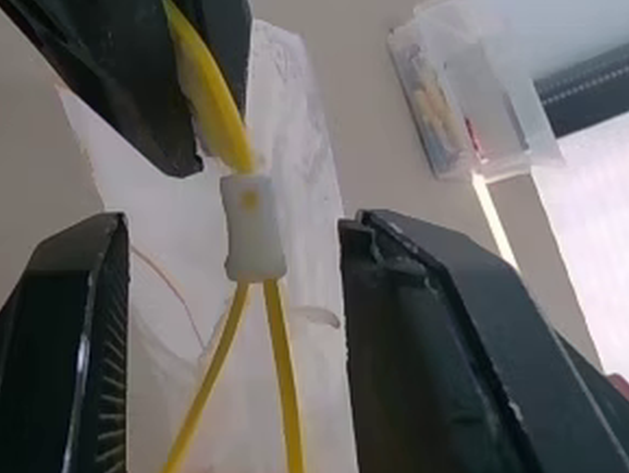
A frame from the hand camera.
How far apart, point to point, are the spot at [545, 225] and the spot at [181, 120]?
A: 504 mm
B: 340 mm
A
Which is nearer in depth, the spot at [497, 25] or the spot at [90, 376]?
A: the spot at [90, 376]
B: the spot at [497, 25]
A
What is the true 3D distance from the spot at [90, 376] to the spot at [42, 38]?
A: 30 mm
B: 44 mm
B
